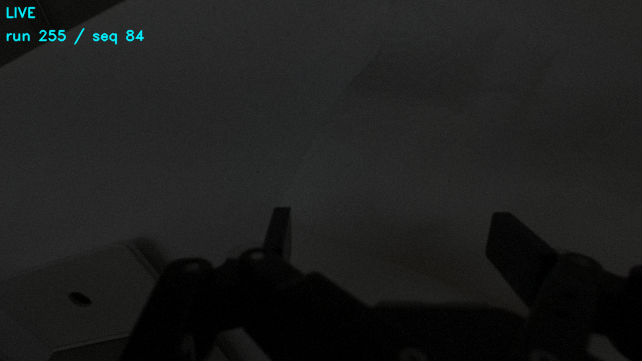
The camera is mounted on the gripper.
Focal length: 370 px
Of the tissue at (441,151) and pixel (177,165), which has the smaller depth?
the tissue at (441,151)
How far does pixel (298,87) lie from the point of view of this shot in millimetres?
227 mm
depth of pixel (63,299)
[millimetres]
327 mm
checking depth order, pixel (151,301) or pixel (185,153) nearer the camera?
pixel (151,301)
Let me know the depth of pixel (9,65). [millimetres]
249 mm
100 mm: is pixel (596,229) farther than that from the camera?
yes
